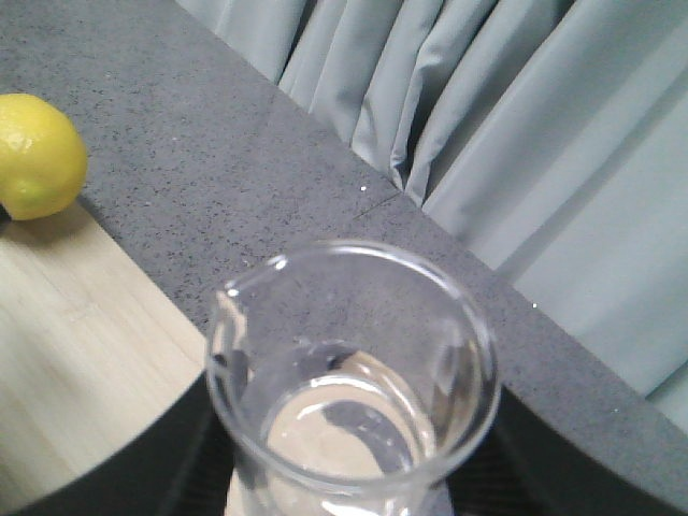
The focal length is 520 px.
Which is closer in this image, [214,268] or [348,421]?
[348,421]

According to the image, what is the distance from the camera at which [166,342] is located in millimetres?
299

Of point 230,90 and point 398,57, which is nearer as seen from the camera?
point 398,57

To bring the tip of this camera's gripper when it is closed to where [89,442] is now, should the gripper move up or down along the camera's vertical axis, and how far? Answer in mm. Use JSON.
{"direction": "down", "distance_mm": 59}

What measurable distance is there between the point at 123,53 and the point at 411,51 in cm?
28.6

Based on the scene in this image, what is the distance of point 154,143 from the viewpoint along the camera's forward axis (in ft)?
1.480

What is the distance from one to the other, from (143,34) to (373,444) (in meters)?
0.579

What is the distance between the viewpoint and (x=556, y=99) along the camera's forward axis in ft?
1.562

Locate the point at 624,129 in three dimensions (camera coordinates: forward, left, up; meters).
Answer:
(0.480, -0.250, 0.106)

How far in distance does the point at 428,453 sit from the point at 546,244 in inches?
19.16

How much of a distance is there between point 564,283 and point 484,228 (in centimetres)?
9.9

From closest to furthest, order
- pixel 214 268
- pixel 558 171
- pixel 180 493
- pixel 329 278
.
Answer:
pixel 180 493, pixel 329 278, pixel 214 268, pixel 558 171

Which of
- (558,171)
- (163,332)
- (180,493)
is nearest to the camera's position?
(180,493)

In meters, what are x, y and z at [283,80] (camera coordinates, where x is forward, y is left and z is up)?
(0.631, 0.078, 0.199)

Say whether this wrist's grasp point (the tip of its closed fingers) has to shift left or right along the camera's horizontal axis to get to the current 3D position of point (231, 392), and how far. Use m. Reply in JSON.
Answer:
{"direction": "left", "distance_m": 0.022}

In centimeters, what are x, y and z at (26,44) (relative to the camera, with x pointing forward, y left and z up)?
(46.8, 28.4, 17.8)

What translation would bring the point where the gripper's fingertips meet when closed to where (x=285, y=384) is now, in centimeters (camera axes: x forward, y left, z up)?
(0.3, 1.5, 0.0)

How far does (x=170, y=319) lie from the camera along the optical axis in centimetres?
31.0

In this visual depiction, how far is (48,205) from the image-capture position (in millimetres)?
286

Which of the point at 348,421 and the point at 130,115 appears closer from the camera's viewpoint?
the point at 348,421

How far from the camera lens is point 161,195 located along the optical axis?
410 mm

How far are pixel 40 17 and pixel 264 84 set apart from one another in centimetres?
22.9

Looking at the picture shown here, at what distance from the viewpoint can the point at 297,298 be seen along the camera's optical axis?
0.110m

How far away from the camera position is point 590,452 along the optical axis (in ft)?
1.397

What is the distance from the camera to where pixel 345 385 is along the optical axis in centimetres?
12.3

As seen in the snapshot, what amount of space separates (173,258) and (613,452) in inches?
15.10

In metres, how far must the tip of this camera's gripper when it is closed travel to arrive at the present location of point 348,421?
0.008
